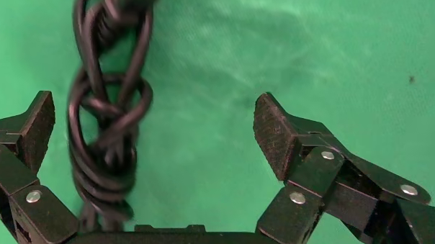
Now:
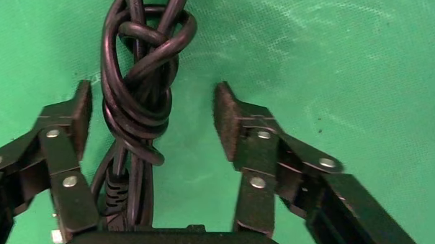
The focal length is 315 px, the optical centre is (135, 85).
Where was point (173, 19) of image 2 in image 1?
[130, 91]
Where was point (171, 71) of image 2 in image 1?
[133, 136]
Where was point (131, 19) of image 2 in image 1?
[92, 92]
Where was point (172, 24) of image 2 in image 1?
[130, 91]
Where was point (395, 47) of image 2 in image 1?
[334, 100]
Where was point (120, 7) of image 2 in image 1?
[82, 77]
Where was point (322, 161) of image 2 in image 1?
on the gripper
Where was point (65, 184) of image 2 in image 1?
on the gripper
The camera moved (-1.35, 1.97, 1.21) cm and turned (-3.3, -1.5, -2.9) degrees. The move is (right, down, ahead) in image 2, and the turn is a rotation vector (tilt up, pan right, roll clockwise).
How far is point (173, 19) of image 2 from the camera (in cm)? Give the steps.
Match in image 1: (130, 91)
Lens distortion: small
With the camera's turn undone = (130, 91) rotated by (3.3, 1.5, 2.9) degrees = (138, 73)
Shift in y = 73 - 19 = 54 px
Pixels from centre = 73 - 85 = -12 px
Depth = (focal length × move down - pixels from centre × move ahead) / shift = (315 × 1.97 - (-12) × 1.21) / 54 = (620.55 - (-14.52)) / 54 = 635.07 / 54 = 11.8 cm
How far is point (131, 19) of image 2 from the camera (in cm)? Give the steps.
Match in image 1: (92, 92)
Lens distortion: small
With the camera's turn undone = (92, 92) rotated by (3.3, 1.5, 2.9) degrees = (101, 72)
Shift in y = 72 - 19 = 53 px
Pixels from centre = 72 - 85 = -13 px
Depth = (focal length × move down - pixels from centre × move ahead) / shift = (315 × 1.97 - (-13) × 1.21) / 53 = (620.55 - (-15.73)) / 53 = 636.28 / 53 = 12.0 cm
